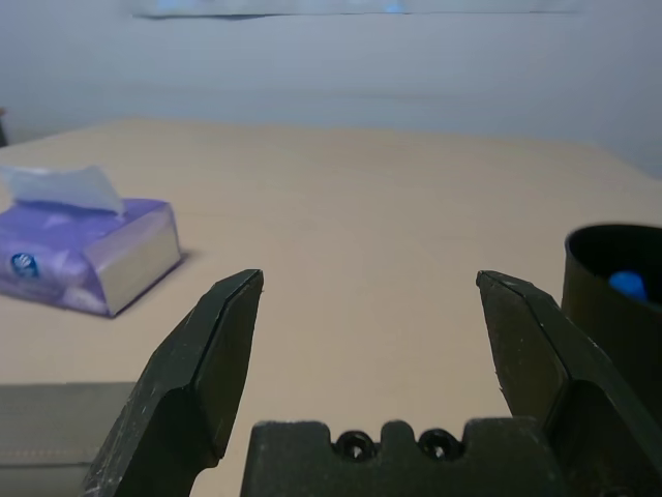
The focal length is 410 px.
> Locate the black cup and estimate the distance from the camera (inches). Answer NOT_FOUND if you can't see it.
(x=617, y=299), 5.3 in
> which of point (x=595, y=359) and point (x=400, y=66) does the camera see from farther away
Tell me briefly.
Of point (x=595, y=359) and point (x=400, y=66), the one farther from the camera is point (x=400, y=66).
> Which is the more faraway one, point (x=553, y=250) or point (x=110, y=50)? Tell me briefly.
Comparing point (x=553, y=250) with point (x=110, y=50), the object at greater depth is point (x=110, y=50).
